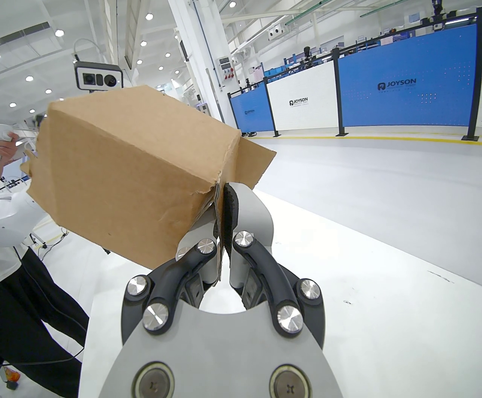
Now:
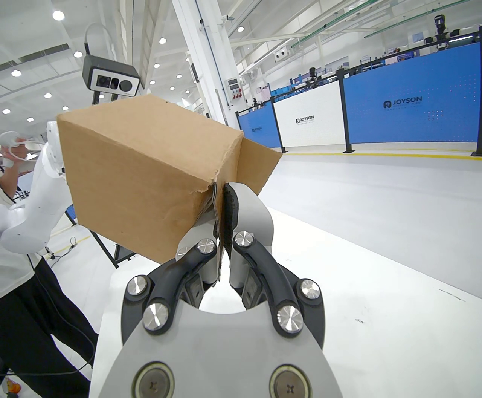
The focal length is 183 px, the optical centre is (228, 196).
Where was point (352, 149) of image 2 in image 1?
[345, 132]
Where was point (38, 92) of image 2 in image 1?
[19, 75]
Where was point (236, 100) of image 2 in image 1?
[228, 81]
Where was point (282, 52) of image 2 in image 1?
[276, 30]
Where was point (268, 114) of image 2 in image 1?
[261, 95]
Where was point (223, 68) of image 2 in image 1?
[214, 46]
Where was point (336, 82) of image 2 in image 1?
[331, 62]
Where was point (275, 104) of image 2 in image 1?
[268, 85]
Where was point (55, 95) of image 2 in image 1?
[37, 77]
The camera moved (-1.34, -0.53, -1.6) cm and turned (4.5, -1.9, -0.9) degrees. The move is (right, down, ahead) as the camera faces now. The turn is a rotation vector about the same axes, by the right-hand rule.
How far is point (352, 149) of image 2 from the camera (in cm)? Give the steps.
Match in image 1: (345, 132)
Lens distortion: too large to triangulate
Depth by eye ≈ 284.4 cm
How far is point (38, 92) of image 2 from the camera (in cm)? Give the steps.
Match in image 1: (19, 75)
Lens distortion: too large to triangulate
Depth by eye ≈ 403.4 cm
